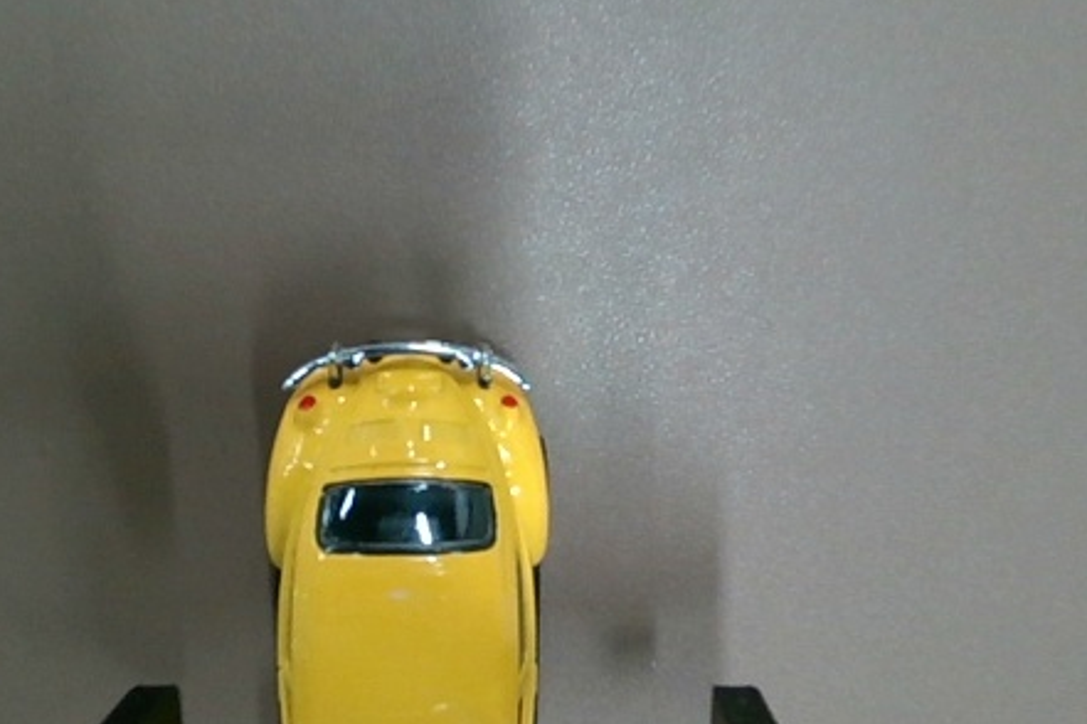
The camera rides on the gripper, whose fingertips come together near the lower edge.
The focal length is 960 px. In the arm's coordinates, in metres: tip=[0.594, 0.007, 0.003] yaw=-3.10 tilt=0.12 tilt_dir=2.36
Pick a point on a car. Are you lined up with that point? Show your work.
Car: pixel (403, 666)
Going straight down, the gripper lands at: (448, 711)
Gap right in the image ≈ -0.007 m
Gap up in the image ≈ 0.021 m
Image right, in the arm's axes = (cos(yaw), sin(yaw)) = (cos(-3.10), sin(-3.10)) = (-0.999, -0.042)
Image up, in the arm's axes = (-sin(yaw), cos(yaw)) = (0.042, -0.999)
Move = gap right × image right + gap up × image up = -0.007 × (-0.999, -0.042) + 0.021 × (0.042, -0.999) = (0.008, -0.021) m
New position = tip + move = (0.594, 0.007) + (0.008, -0.021) = (0.602, -0.014) m
Distance to move = √(0.008² + (-0.021)²) = 0.022 m
Lined up (within 0.02 m)? 0.022 ≥ 0.02, so no
